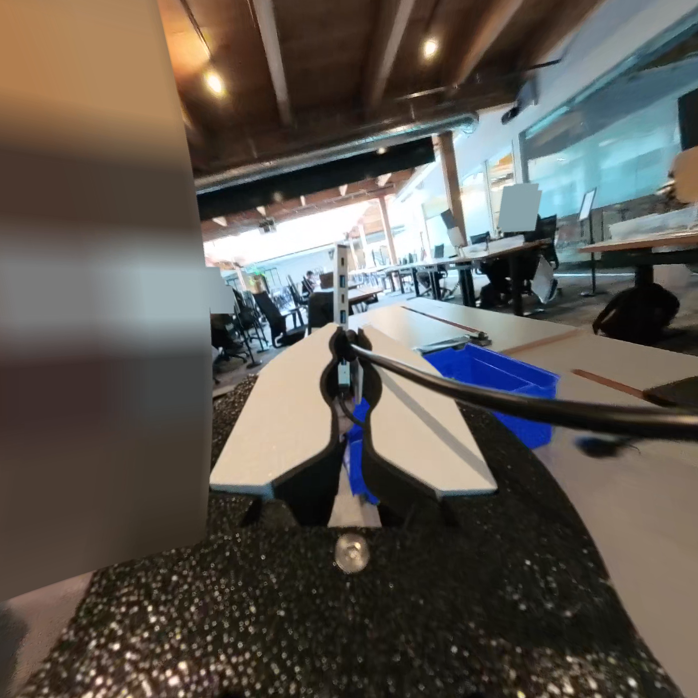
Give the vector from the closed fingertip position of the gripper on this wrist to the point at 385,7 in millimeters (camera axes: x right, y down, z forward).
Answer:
(352, -3308, 2704)

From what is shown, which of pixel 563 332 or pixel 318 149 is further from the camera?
pixel 318 149

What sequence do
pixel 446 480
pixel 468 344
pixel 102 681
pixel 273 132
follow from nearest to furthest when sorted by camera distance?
pixel 102 681 → pixel 446 480 → pixel 468 344 → pixel 273 132

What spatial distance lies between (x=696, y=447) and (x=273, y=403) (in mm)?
509

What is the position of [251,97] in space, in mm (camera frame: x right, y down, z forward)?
(-1276, -3291, 3828)

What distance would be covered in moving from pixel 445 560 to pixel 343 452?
38.6 centimetres

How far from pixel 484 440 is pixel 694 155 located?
2.18m

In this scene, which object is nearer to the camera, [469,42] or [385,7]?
[385,7]

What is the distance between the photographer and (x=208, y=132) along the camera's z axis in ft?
14.23

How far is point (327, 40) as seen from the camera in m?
3.24

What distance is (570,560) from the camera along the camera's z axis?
0.05m

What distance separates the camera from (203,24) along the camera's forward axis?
2726mm

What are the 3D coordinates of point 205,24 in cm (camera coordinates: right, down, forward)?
(-133.7, -302.7, 272.9)

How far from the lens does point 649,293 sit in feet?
6.31

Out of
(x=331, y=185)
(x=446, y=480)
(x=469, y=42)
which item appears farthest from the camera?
(x=331, y=185)

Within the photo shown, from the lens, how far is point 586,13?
11.003ft

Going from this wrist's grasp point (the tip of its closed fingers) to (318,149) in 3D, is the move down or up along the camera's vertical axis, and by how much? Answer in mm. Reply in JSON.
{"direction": "up", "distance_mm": 2952}

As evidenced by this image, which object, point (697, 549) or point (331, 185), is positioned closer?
point (697, 549)

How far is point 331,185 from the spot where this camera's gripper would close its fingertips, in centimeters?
559.1

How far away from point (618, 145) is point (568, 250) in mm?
1483

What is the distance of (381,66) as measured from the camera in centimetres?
338.3

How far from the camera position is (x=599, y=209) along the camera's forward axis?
13.361 feet

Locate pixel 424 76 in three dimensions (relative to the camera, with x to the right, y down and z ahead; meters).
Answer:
(1.115, -4.022, 4.329)

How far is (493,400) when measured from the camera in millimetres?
58

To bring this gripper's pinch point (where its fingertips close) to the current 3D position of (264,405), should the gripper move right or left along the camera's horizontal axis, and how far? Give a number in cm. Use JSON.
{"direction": "left", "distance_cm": 2.5}

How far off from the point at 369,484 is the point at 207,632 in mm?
43

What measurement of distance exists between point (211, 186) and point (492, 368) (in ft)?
16.94
